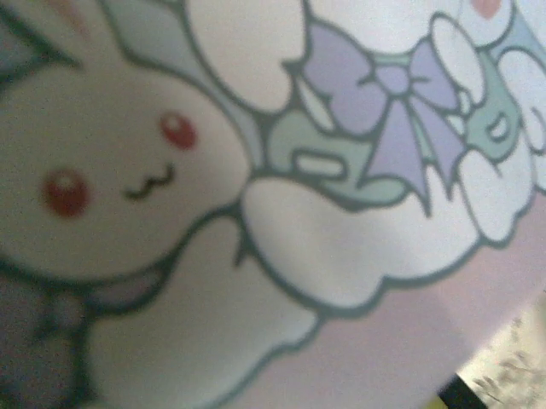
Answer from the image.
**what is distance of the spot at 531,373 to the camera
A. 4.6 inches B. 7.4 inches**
B

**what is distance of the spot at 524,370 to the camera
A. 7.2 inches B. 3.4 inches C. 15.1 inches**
A

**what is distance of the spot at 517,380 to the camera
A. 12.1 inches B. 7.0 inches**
B

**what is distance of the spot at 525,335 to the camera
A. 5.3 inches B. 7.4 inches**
B

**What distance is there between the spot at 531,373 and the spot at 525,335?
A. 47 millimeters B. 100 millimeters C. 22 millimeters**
C

